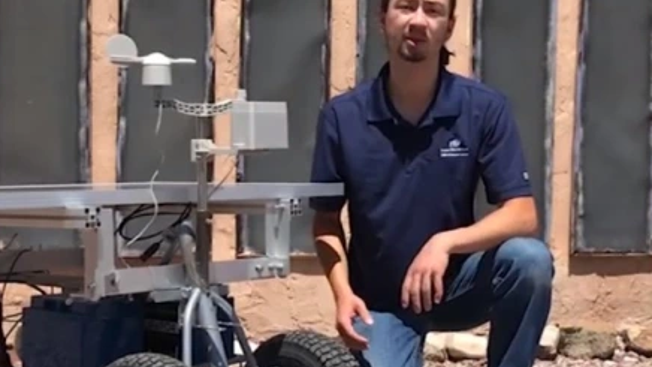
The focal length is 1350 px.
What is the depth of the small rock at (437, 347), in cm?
587.9
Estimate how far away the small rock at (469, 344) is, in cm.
586.3
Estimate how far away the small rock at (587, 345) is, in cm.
598.4
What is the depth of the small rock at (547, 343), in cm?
590.2
